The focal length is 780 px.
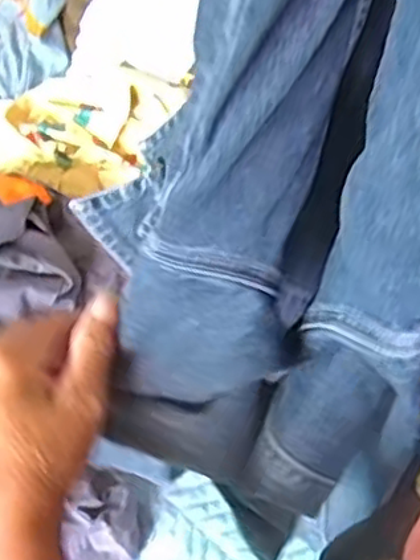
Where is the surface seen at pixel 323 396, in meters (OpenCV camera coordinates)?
(0.053, 0.055, 0.376)

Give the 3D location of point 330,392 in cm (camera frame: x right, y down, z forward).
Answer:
(5.6, 5.3, 37.4)

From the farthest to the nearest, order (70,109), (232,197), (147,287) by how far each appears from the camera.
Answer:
(70,109) → (147,287) → (232,197)

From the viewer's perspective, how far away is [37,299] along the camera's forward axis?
2.748 feet

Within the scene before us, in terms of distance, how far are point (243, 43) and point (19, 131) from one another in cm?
80.1

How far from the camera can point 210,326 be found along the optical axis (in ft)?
1.239

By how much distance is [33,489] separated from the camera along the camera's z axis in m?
0.332

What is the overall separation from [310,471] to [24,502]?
0.137 meters

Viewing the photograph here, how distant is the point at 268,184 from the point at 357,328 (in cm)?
7.7

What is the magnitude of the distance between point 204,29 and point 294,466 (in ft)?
0.712

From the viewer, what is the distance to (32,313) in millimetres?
832

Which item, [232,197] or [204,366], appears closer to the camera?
[232,197]

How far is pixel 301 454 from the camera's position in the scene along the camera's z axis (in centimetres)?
38.1

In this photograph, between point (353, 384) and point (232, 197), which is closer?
point (232, 197)

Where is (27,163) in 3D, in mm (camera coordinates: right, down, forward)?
(-236, -151, 981)

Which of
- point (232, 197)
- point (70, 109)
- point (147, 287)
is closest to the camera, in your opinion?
point (232, 197)

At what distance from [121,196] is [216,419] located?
0.279 meters

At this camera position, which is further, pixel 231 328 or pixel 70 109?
pixel 70 109

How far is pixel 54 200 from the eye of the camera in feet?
3.047

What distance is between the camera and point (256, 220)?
348 mm

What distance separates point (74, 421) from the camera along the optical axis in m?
0.353

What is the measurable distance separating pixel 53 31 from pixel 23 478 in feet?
2.798

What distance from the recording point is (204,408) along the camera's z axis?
1.272 feet
